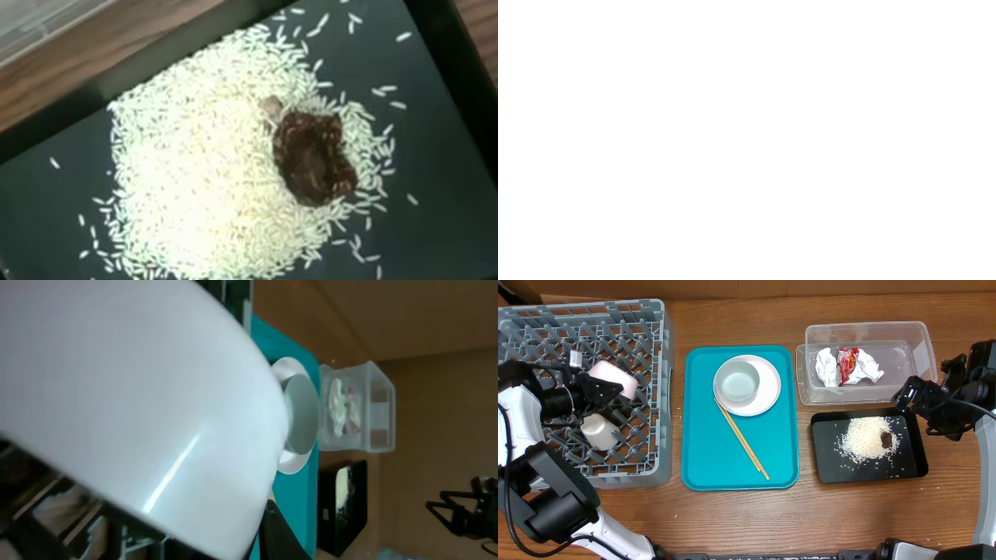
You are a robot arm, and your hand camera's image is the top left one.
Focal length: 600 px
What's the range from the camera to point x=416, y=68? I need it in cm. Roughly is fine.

27 centimetres

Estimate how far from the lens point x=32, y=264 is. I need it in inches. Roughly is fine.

12 inches

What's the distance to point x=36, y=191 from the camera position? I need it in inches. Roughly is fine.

12 inches

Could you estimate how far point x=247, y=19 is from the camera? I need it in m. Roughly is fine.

0.27 metres

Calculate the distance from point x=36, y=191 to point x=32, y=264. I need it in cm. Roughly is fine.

4 centimetres

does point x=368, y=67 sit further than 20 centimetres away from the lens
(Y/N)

Y

